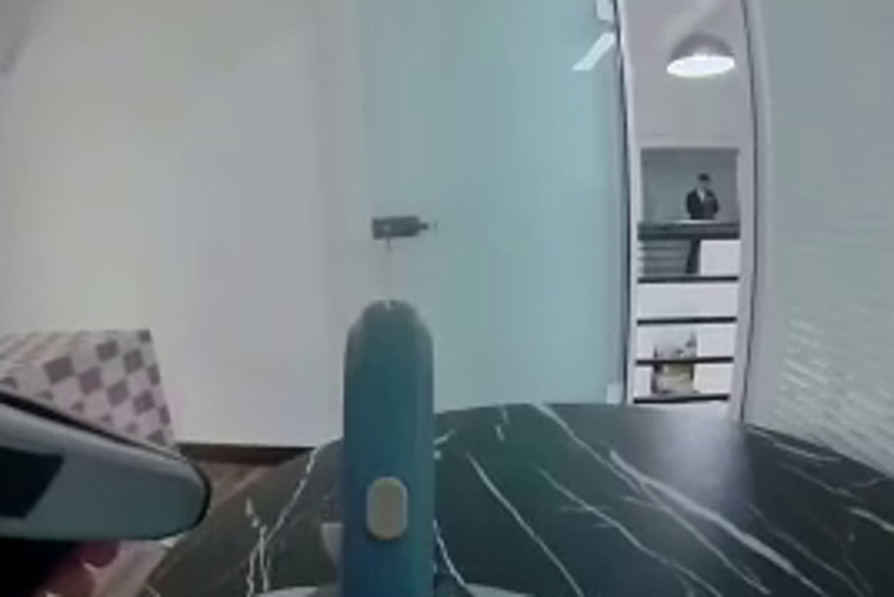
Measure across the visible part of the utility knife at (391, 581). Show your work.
Actual size ~ 1.6 cm
Edge pixels: (341, 581), (435, 581)
Size in pixels = 435 - 341 = 94 px
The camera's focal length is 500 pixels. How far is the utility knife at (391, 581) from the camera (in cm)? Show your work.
Distance from the camera = focal length * actual size / size in pixels = 500 * 1.6 / 94 = 8.5 cm
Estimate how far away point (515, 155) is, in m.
1.71
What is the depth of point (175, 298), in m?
2.07
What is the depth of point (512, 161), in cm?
171.5
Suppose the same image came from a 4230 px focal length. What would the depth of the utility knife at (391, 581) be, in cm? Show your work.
Distance from the camera = focal length * actual size / size in pixels = 4230 * 1.6 / 94 = 72.0 cm
